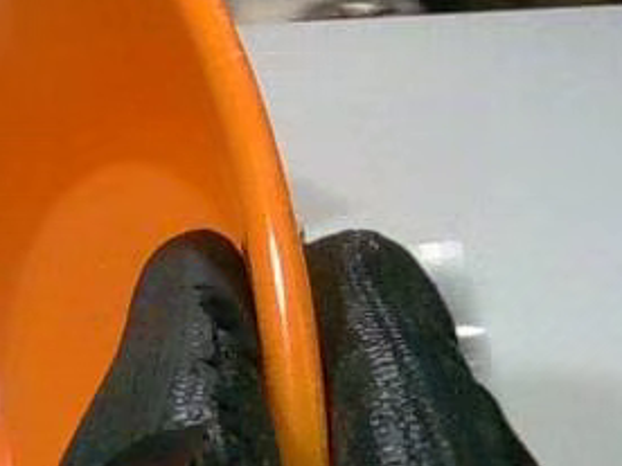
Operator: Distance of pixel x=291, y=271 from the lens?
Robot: Looks like 0.074 metres.
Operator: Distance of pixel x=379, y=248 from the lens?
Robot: Looks like 0.080 metres.
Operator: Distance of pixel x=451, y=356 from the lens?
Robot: Looks like 0.072 metres.
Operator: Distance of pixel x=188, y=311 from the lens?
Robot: Looks like 0.072 metres.
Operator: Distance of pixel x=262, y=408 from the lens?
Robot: Looks like 0.067 metres.
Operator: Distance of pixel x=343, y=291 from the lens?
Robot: Looks like 0.076 metres.
